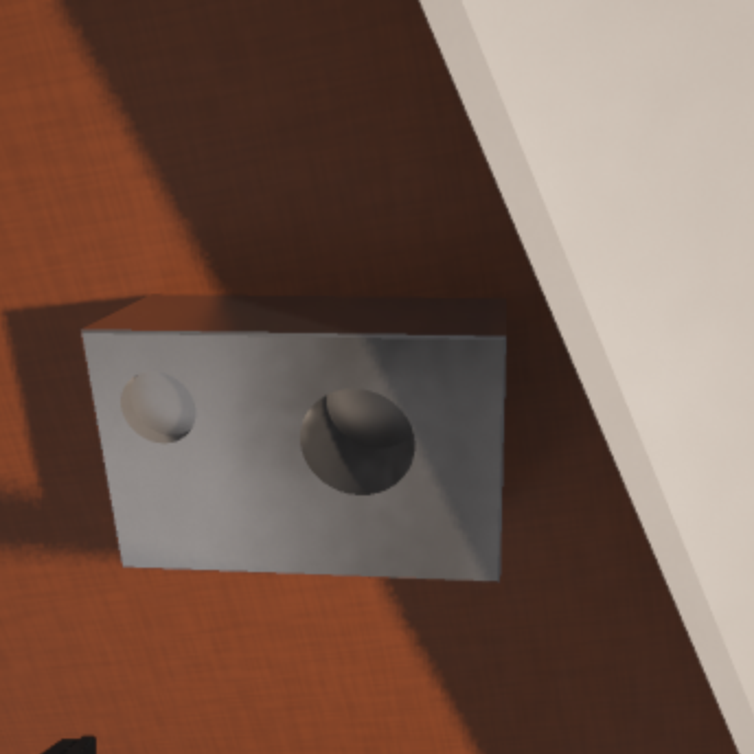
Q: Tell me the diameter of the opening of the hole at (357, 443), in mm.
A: 21 millimeters.
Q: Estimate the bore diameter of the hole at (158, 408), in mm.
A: 14 millimeters.
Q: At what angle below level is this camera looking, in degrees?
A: 69°.
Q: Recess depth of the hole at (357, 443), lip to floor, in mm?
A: 21 millimeters.
